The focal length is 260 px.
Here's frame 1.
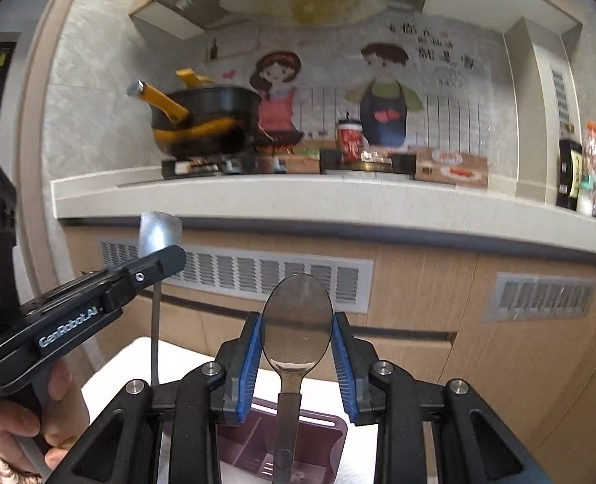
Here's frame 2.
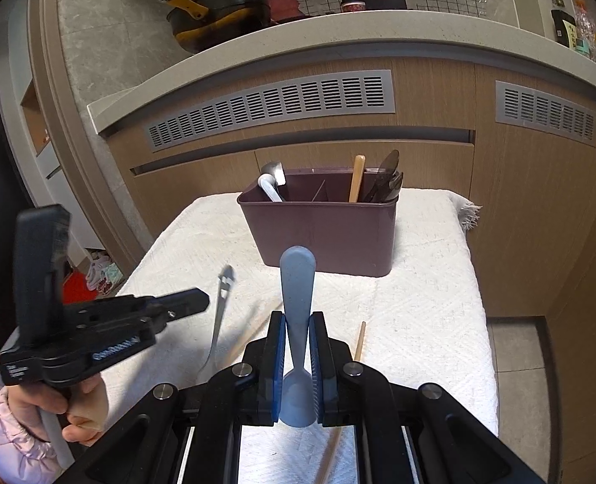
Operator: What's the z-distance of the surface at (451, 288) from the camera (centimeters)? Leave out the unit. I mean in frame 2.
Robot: 26.3
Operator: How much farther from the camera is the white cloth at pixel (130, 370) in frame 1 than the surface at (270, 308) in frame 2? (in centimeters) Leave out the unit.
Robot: 7.4
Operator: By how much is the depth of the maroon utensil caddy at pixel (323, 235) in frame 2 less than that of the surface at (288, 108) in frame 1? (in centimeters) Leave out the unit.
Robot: 54.1
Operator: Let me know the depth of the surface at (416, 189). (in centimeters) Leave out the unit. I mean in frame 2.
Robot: 45.4
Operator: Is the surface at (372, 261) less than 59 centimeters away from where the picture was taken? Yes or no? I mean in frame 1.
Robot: Yes
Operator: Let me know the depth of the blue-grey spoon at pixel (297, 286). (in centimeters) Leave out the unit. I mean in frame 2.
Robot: 10.1
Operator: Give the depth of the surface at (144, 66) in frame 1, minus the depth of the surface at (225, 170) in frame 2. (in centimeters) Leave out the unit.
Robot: 11.4
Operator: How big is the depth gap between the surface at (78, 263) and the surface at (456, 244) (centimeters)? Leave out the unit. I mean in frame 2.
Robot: 119.0
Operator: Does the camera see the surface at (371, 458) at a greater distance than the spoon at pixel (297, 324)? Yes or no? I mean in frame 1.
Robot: Yes
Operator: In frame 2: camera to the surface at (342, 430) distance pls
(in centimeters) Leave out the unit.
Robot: 17.4
